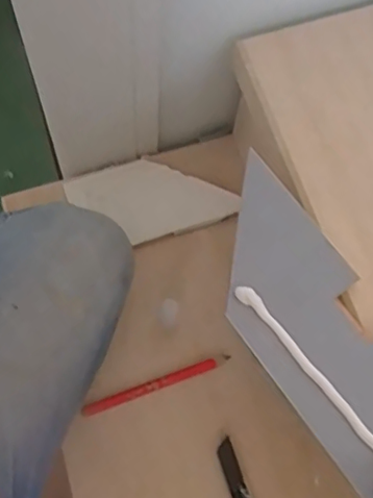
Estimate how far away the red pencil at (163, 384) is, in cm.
60.6
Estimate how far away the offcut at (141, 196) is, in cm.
67.6
